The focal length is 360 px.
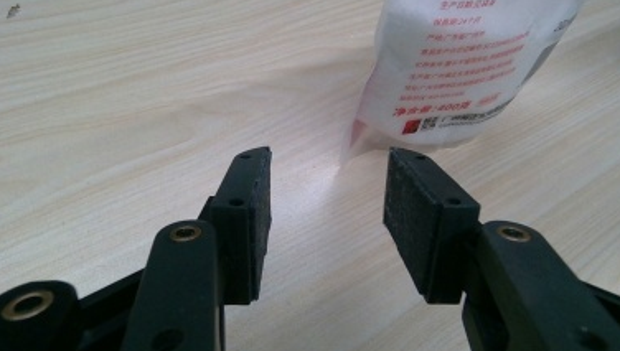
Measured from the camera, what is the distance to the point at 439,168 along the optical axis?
0.098 meters

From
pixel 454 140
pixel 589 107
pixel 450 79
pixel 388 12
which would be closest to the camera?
pixel 388 12

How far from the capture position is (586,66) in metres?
0.258

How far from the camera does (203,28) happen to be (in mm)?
236

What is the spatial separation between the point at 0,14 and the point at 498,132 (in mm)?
314

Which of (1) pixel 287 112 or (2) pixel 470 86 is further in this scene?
(1) pixel 287 112

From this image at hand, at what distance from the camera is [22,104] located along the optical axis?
0.603 feet

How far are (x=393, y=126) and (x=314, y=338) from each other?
9.7 cm

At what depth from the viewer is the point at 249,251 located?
8.1 cm

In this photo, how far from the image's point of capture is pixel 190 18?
0.788 feet

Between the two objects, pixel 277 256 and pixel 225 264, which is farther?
pixel 277 256

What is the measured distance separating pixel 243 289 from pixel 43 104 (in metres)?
0.173

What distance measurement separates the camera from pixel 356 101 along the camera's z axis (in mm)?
212

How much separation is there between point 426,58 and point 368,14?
0.507ft

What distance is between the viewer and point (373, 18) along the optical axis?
0.865 ft

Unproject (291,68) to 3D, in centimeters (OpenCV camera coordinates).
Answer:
(-1.2, -6.6, 22.2)

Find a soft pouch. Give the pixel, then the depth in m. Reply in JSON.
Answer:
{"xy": [459, 55], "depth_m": 0.135}

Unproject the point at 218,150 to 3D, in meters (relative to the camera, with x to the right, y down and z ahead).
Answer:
(-0.046, -0.012, 0.180)
